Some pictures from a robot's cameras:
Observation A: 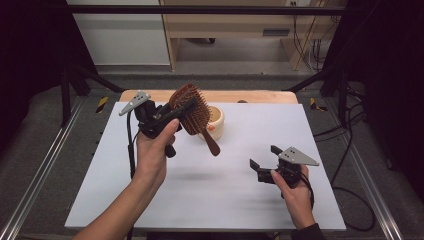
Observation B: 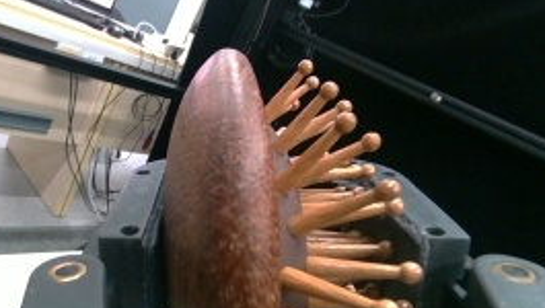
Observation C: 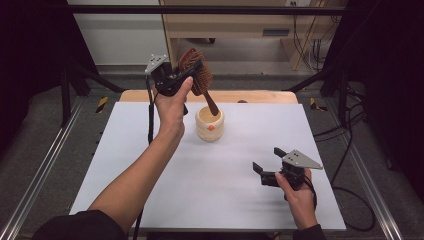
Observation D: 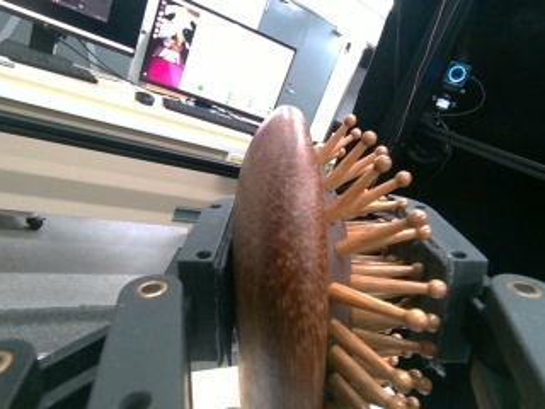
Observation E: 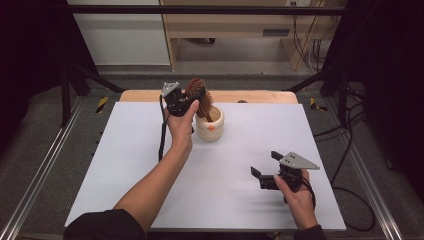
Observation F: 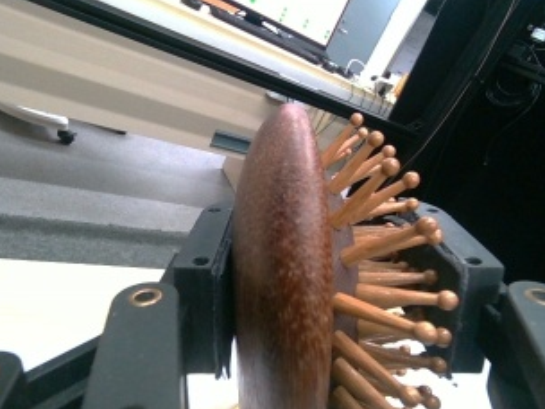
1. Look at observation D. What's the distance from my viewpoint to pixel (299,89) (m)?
Roughly 4.7 metres.
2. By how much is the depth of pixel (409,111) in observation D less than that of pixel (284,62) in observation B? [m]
0.2 metres.
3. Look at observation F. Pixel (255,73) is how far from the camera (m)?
Roughly 1.0 metres.
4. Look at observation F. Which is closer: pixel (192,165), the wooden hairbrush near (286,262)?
The wooden hairbrush near (286,262).
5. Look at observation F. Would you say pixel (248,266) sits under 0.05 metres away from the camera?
No.
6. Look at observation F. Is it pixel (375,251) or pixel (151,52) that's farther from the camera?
Pixel (151,52).
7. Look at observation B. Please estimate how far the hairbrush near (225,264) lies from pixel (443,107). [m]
Roughly 1.2 metres.
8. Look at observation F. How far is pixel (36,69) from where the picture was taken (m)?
Roughly 1.1 metres.
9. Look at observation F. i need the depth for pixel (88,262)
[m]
Roughly 1.2 metres.
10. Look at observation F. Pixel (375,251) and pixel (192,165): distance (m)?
Roughly 2.0 metres.
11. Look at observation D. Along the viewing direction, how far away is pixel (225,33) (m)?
Roughly 1.5 metres.
